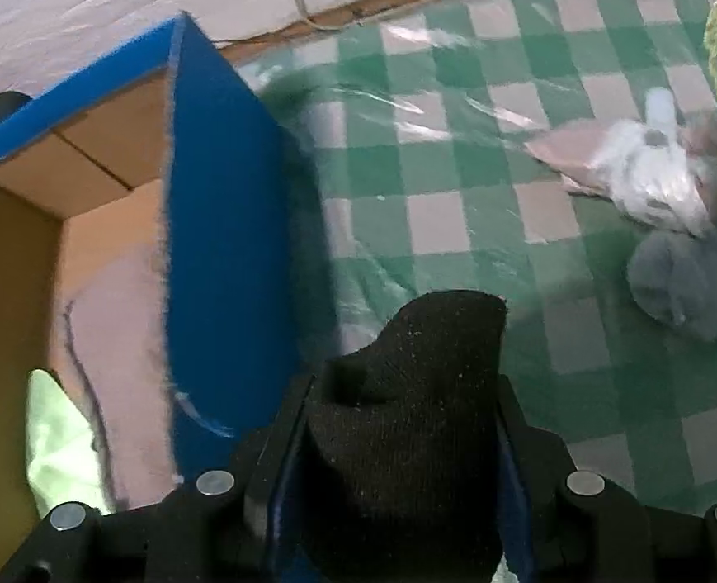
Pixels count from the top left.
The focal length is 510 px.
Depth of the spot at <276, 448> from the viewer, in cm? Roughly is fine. I'd say 9 cm.
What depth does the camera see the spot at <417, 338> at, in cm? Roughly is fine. Maybe 11 cm.
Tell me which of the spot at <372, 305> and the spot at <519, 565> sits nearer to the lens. The closer one is the spot at <519, 565>.
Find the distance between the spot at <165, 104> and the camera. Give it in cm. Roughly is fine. Maybe 26 cm.
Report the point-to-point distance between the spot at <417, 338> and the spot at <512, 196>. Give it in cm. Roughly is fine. Looks like 18 cm.
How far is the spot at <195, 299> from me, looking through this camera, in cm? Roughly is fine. It's 17 cm away.
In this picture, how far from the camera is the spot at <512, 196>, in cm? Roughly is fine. Estimated at 26 cm.
